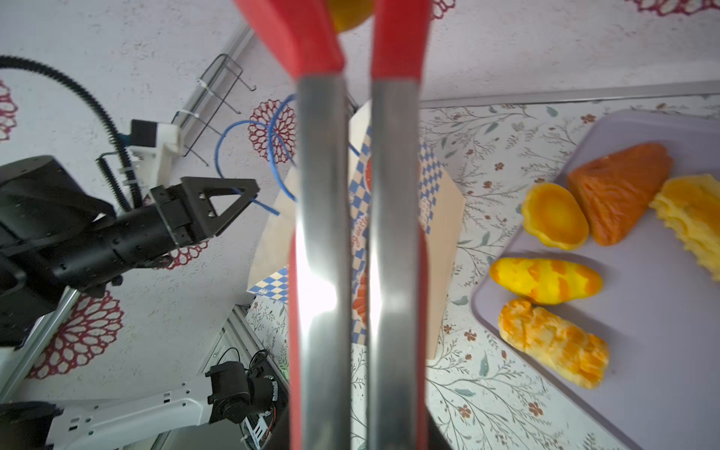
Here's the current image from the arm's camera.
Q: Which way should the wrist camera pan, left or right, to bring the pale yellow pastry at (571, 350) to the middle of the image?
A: right
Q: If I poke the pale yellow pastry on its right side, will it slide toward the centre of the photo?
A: yes
